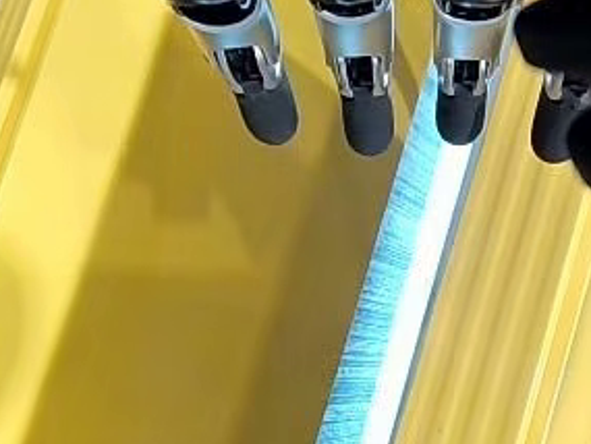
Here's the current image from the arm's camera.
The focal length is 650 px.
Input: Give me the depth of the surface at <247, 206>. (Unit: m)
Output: ~0.623 metres
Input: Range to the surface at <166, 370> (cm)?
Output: ~57.7 centimetres
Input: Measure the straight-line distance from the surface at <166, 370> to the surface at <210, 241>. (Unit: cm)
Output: ~11.8 centimetres
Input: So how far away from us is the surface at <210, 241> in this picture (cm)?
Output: ~59.5 centimetres
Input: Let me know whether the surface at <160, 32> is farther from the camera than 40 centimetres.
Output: yes
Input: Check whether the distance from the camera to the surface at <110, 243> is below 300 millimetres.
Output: no
